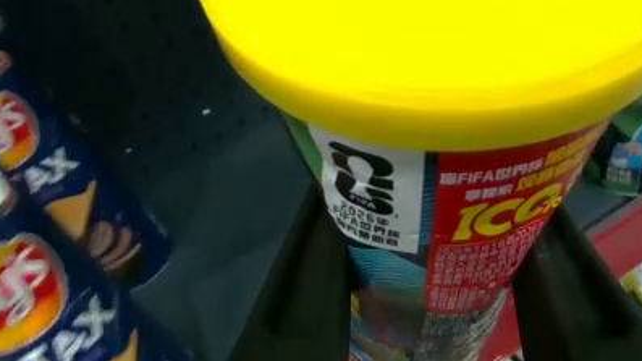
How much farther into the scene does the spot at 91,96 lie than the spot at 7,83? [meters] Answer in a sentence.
Along the optical axis, the spot at 91,96 is offset behind the spot at 7,83 by 0.153 m.
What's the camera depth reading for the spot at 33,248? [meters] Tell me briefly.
The depth of the spot at 33,248 is 0.213 m.
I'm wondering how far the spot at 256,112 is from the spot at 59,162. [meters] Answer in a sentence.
The Euclidean distance from the spot at 59,162 to the spot at 256,112 measures 0.219 m.
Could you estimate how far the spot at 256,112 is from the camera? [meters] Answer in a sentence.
In this image, the depth of the spot at 256,112 is roughly 0.537 m.
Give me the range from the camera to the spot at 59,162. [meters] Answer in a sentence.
The distance between the lens and the spot at 59,162 is 0.349 m.
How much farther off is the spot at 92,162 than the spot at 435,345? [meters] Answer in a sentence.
The spot at 92,162 sits deeper in the scene than the spot at 435,345, by 0.256 m.
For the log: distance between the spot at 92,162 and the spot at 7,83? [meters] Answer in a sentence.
distance from the spot at 92,162 to the spot at 7,83 is roughly 0.068 m
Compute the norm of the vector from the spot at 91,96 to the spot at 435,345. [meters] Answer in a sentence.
In the real scene, the spot at 91,96 and the spot at 435,345 are separated by 0.436 m, point to point.
